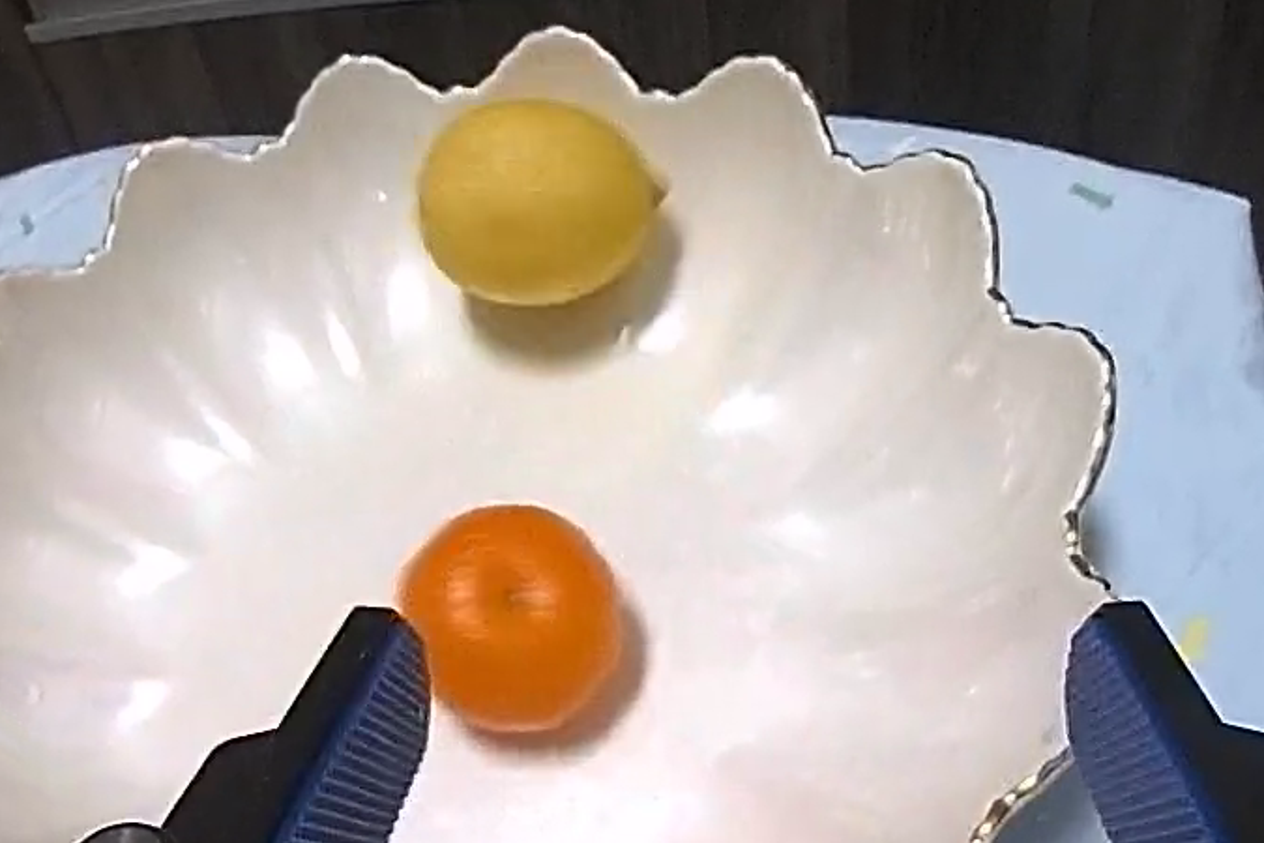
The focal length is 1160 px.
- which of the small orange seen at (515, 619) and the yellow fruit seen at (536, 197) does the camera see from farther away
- the yellow fruit
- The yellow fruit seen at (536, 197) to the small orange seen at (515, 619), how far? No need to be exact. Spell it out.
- four inches
